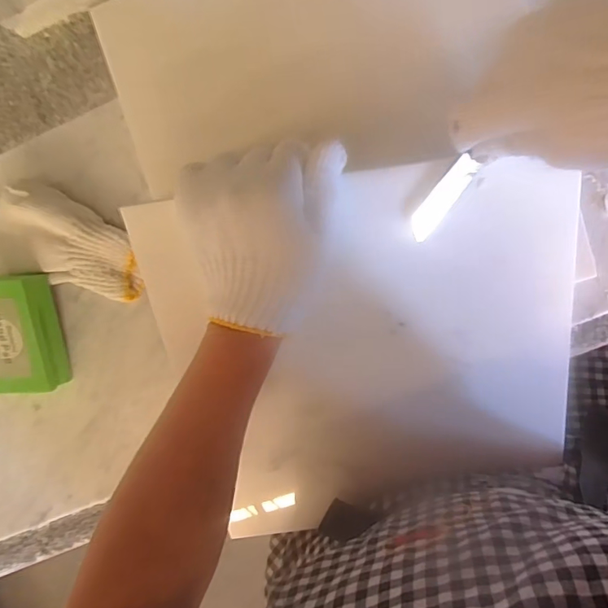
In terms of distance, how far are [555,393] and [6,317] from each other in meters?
0.43

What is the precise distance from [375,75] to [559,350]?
0.828 ft

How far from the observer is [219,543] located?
0.31 metres

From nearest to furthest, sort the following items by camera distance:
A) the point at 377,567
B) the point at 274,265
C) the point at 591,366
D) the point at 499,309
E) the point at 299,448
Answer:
1. the point at 377,567
2. the point at 274,265
3. the point at 499,309
4. the point at 299,448
5. the point at 591,366

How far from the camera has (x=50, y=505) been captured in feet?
1.45

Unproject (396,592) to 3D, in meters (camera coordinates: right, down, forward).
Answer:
(0.046, 0.141, 0.218)

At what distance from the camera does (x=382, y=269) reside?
0.33 metres

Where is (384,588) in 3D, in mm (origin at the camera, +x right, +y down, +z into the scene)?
(41, 142, 225)

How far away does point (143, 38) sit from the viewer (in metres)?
0.38

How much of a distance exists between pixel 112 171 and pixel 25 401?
0.696ft

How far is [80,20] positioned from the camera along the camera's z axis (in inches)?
16.45

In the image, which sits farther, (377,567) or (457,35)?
(457,35)

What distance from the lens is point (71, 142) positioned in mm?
415

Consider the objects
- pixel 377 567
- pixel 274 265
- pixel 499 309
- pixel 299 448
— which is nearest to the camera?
pixel 377 567

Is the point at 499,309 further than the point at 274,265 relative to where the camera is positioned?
Yes

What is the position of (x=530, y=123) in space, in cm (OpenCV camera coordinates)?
(12.3, -9.6, 25.2)

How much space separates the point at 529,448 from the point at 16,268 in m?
0.45

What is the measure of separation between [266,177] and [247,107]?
0.428 feet

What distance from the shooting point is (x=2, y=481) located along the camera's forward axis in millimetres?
446

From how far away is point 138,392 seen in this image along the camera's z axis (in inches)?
16.71

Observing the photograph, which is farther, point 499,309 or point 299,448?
point 299,448

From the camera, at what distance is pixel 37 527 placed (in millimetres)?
444

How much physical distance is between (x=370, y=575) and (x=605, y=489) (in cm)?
24.9
